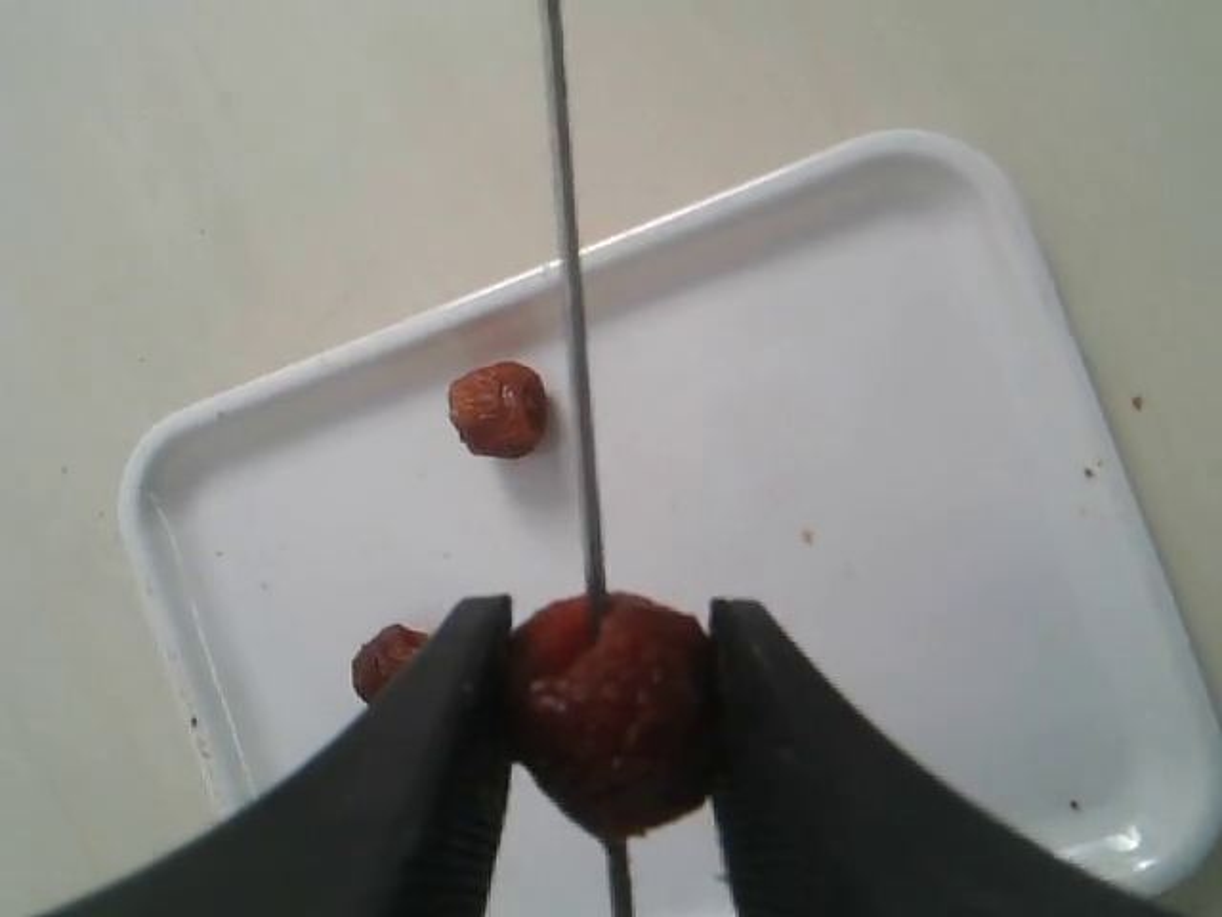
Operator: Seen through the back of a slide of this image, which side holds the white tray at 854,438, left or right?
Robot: left
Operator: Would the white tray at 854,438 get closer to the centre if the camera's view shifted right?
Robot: yes
